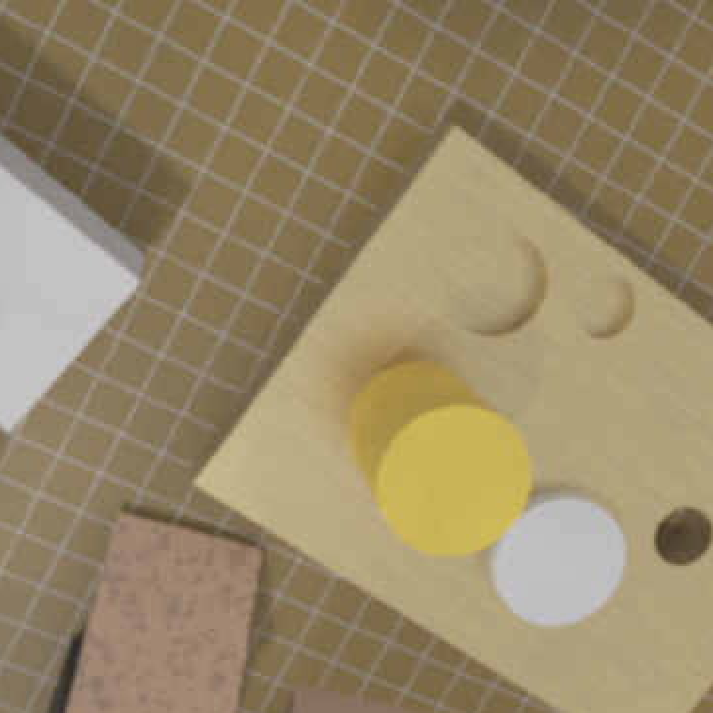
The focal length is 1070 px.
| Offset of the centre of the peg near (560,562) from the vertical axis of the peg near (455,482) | 6.9 centimeters |
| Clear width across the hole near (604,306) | 2.2 centimeters |
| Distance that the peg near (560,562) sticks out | 0.7 centimeters |
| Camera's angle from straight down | 17 deg |
